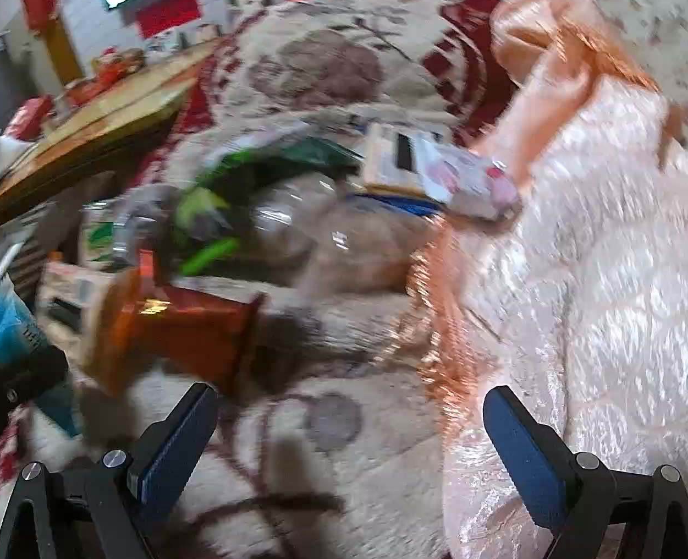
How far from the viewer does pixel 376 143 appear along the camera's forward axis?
0.242 m

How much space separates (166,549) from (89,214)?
22.3 centimetres

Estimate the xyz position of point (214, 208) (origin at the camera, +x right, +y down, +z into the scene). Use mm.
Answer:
(-63, -35, 155)

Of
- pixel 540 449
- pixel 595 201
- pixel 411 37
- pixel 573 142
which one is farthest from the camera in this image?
pixel 411 37

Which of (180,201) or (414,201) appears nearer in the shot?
(180,201)

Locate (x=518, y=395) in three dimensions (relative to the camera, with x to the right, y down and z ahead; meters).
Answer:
(0.068, 0.044, 0.114)

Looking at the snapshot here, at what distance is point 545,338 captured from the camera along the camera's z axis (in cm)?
11.5

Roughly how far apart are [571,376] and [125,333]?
203 mm

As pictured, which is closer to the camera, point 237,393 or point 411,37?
point 237,393

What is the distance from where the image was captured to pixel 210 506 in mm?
107

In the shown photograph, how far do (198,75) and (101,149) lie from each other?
0.927ft

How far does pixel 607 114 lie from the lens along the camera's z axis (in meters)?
0.148

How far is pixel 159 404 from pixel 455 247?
17.5 cm

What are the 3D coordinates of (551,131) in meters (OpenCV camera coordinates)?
(0.159, -0.118, 0.209)

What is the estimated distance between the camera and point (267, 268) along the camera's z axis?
18.1 cm

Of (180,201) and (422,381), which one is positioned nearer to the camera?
(422,381)

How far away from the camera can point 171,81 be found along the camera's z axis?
0.606 meters

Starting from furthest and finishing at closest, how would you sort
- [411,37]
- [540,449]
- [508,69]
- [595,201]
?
1. [411,37]
2. [508,69]
3. [595,201]
4. [540,449]

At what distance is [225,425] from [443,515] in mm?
98

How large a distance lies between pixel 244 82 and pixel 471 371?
0.430m

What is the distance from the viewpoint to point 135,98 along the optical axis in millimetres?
601

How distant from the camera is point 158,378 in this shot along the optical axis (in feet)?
0.488

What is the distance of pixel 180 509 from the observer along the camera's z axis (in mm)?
106
